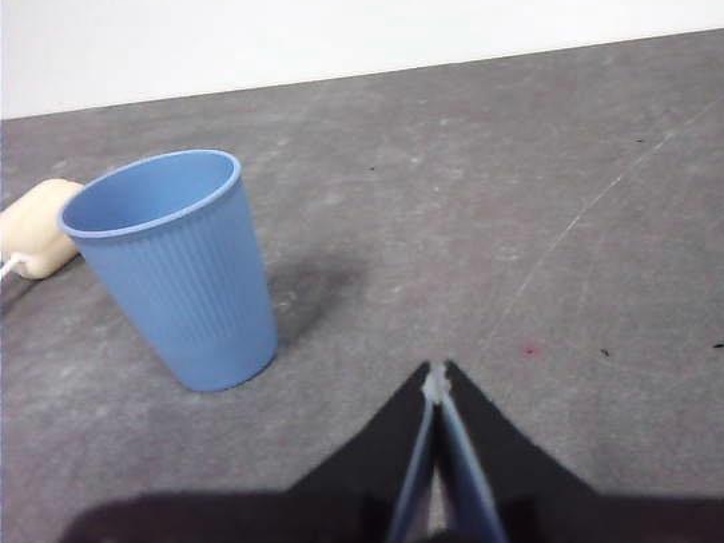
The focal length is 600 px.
In order to align with the cup, should the arm translate left or right? Tell me briefly.
Answer: Going by the photo, left.
How far ahead of the fingertips is the cup, measured along the gripper's pointing direction? Roughly is fine. Tell me briefly.
Answer: Approx. 12 centimetres.
